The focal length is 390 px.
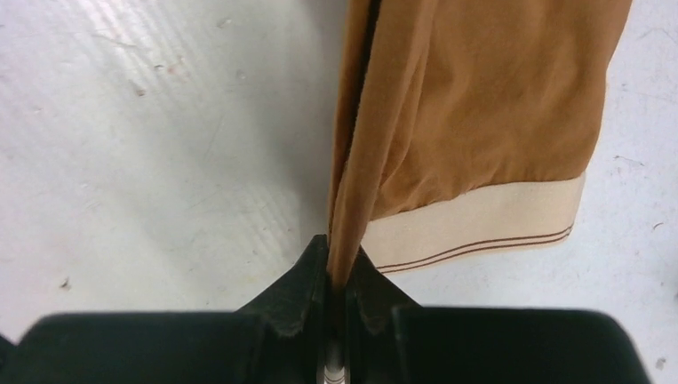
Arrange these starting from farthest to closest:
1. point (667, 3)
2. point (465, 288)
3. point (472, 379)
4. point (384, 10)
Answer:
point (465, 288)
point (667, 3)
point (384, 10)
point (472, 379)

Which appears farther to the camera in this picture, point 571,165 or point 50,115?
point 571,165

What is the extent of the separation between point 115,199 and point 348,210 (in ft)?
0.312

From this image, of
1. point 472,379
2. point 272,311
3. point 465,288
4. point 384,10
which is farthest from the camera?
point 465,288

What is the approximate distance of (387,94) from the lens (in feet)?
0.412

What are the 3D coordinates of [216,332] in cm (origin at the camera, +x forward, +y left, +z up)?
(3.3, 1.0, -1.2)

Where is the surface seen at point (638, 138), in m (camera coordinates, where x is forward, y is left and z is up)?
(0.189, -0.149, 0.027)

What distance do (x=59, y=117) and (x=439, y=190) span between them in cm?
14.9

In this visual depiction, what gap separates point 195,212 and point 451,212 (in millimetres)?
117

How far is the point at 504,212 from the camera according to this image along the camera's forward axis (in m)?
0.192

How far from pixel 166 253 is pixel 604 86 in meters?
0.203

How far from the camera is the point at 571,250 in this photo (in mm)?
215

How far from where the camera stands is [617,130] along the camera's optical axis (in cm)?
18.4

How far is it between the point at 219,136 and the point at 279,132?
2.2cm

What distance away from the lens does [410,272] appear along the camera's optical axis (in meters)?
0.199

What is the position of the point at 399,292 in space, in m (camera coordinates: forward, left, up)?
(0.087, -0.014, -0.023)

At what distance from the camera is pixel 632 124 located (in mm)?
185

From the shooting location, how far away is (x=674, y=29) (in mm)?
166

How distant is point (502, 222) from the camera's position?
194 millimetres

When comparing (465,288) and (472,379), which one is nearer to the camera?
(472,379)

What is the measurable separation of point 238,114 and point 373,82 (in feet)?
0.174

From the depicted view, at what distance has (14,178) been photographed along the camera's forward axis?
13.8 centimetres

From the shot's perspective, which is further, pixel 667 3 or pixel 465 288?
pixel 465 288
